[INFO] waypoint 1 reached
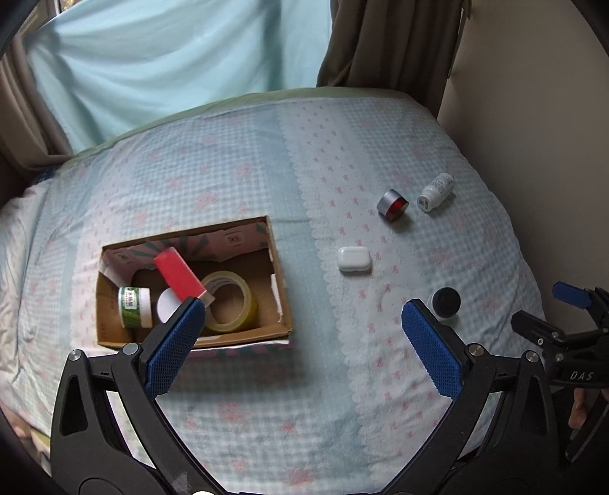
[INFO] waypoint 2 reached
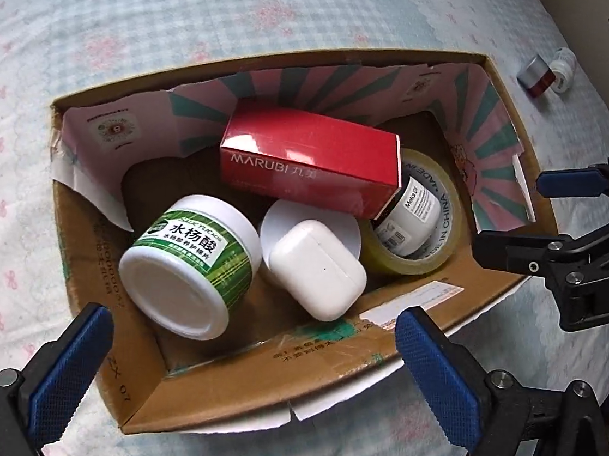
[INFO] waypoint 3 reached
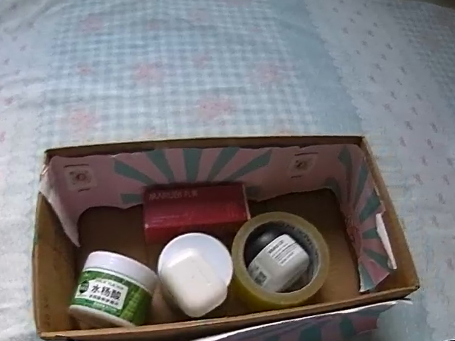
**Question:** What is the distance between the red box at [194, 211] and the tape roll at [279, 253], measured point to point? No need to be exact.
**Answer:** approximately 93 mm

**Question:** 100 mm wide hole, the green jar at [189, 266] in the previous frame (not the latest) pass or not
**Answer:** yes

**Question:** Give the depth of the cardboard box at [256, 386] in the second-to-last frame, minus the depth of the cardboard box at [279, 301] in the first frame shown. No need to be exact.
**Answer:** -140 mm

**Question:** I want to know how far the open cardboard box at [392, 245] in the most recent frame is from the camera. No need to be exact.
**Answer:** approximately 365 mm

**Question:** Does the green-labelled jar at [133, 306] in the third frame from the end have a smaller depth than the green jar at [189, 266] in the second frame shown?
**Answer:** no

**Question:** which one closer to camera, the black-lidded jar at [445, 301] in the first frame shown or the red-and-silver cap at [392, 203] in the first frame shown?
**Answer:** the black-lidded jar

